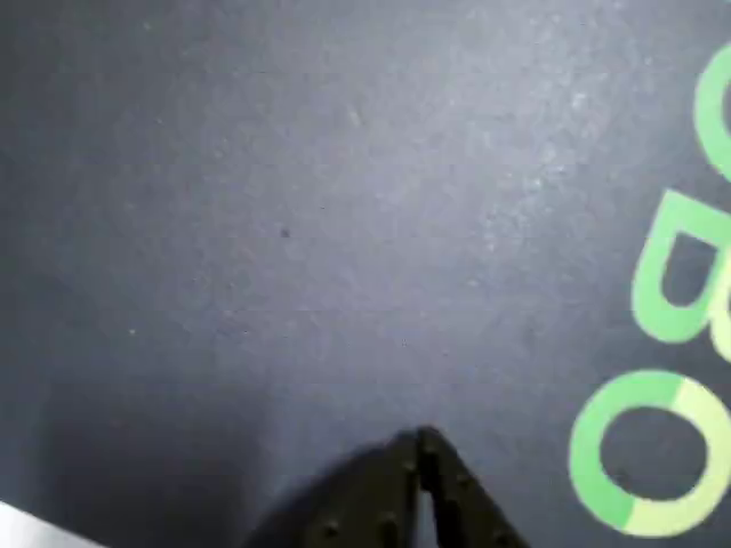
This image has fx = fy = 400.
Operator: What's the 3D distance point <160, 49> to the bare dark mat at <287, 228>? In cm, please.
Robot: roughly 4.6 centimeters
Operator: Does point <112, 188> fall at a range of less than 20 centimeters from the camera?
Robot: yes
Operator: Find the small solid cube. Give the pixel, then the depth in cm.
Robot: no small solid cube visible
